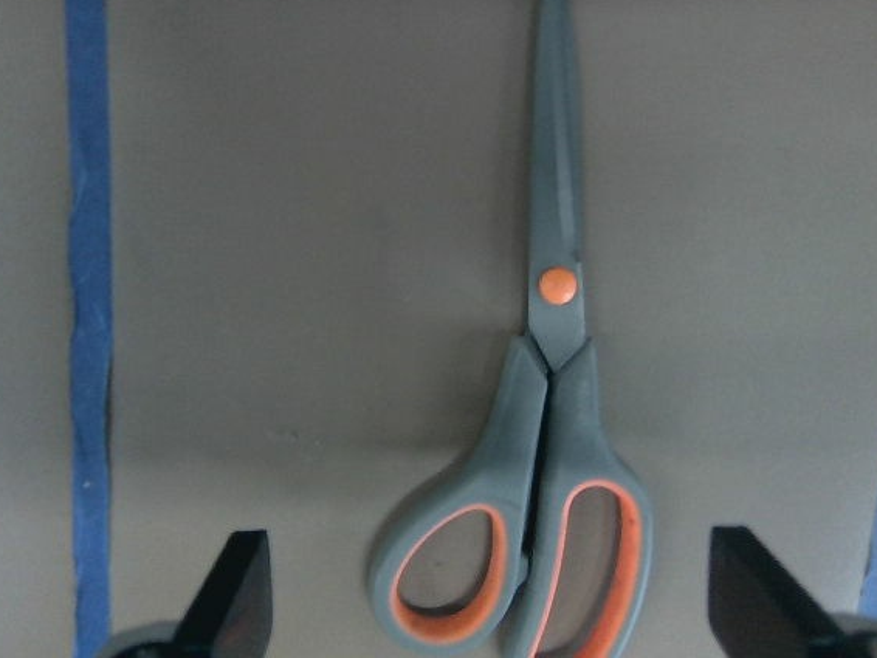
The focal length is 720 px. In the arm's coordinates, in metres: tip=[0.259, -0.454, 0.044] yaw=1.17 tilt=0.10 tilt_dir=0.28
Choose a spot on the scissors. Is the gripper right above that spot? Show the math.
Scissors: pixel (549, 424)
Going straight down, the gripper lands at: (464, 469)
Error right in the image ≈ 0.024 m
Error up in the image ≈ 0.012 m
Image right, in the arm's axes = (cos(yaw), sin(yaw)) = (cos(1.17), sin(1.17)) = (0.390, 0.921)
Image up, in the arm's axes = (-sin(yaw), cos(yaw)) = (-0.921, 0.390)
Move = error right · image right + error up · image up = 0.024 · (0.390, 0.921) + 0.012 · (-0.921, 0.390) = (-0.002, 0.027) m
New position = tip + move = (0.259, -0.454) + (-0.002, 0.027) = (0.257, -0.427) m
Distance to move = √((-0.002)² + 0.027²) = 0.027 m
Lined up (within 0.02 m)? 0.027 ≥ 0.02, so no
